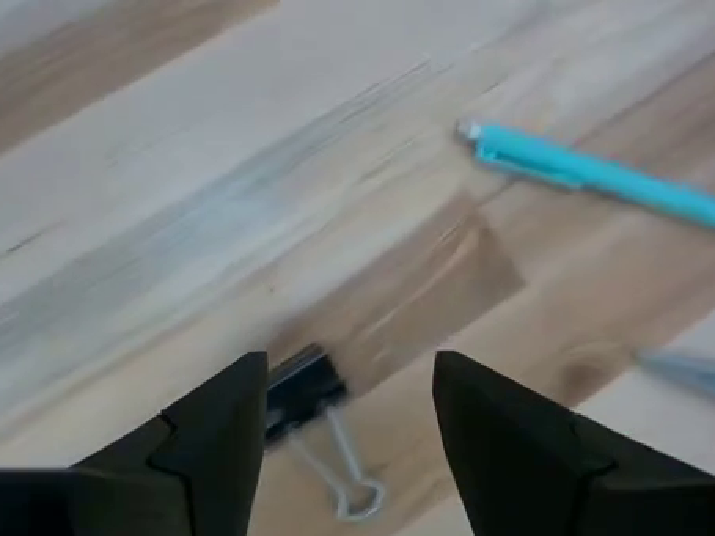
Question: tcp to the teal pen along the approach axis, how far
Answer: approx. 8.2 cm

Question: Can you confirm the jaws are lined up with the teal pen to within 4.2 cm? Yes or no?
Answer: no

